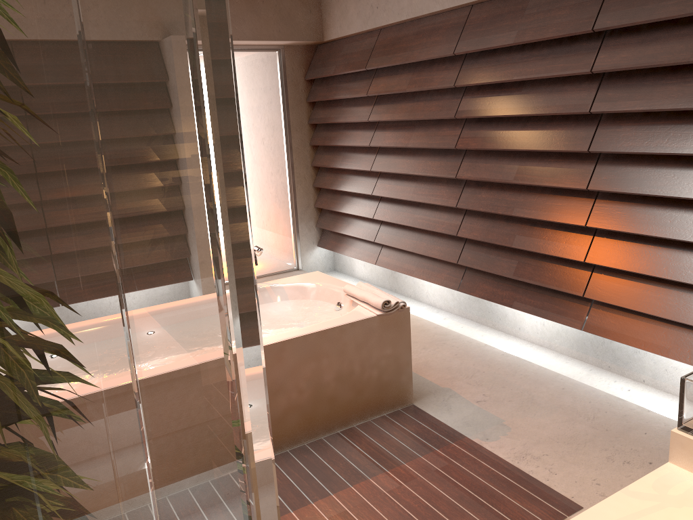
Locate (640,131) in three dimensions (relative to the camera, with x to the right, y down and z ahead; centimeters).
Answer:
(137, -60, 279)

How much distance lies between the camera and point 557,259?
3.37 meters

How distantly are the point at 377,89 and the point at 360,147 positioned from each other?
598mm

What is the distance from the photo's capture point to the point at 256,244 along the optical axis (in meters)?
5.38

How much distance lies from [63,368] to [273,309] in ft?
9.56

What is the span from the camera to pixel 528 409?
283 cm

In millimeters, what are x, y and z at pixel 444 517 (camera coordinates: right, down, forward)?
(344, 906, 2112)

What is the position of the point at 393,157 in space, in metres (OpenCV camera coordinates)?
(0.35, -0.77, 4.48)

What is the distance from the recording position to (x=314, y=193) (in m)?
5.56

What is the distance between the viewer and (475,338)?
3.91 m

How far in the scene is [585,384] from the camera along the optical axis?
3.04m

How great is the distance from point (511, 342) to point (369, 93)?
6.88 feet

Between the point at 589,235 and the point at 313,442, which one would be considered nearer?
the point at 313,442

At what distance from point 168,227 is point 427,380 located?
3.00 m

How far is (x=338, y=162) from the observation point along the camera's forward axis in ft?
16.7

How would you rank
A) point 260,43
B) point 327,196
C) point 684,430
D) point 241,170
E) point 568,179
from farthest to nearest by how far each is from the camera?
point 327,196, point 260,43, point 568,179, point 684,430, point 241,170

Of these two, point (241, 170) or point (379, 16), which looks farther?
point (379, 16)

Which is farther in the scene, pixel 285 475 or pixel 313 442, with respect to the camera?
pixel 313 442

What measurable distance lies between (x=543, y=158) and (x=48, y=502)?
3.34 m

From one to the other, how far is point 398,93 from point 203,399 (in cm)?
426

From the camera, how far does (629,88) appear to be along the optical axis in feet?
9.19

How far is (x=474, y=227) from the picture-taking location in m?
3.84

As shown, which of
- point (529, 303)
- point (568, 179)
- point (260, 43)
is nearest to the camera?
point (568, 179)
